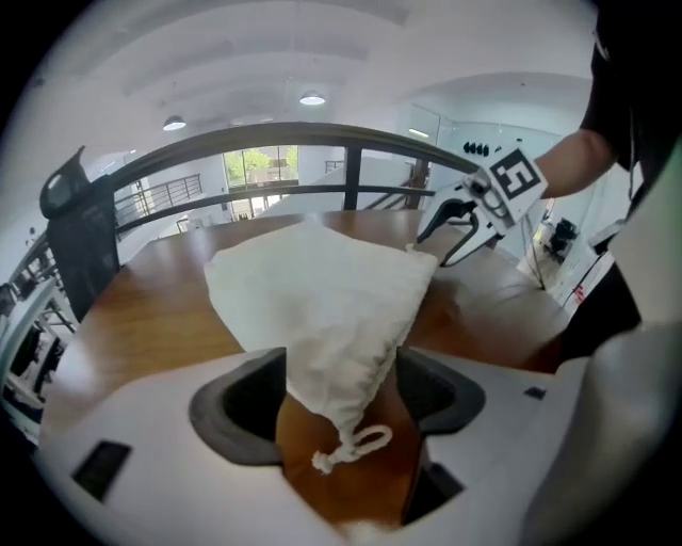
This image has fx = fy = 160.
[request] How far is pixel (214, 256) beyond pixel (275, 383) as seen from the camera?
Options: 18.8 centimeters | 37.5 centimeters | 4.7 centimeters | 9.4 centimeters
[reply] 18.8 centimeters
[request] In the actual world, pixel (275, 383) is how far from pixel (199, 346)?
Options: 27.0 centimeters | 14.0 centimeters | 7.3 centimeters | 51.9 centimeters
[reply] 14.0 centimeters
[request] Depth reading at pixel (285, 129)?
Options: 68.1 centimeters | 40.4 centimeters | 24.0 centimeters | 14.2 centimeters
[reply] 40.4 centimeters
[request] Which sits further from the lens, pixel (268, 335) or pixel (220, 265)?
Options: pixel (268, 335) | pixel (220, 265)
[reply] pixel (220, 265)
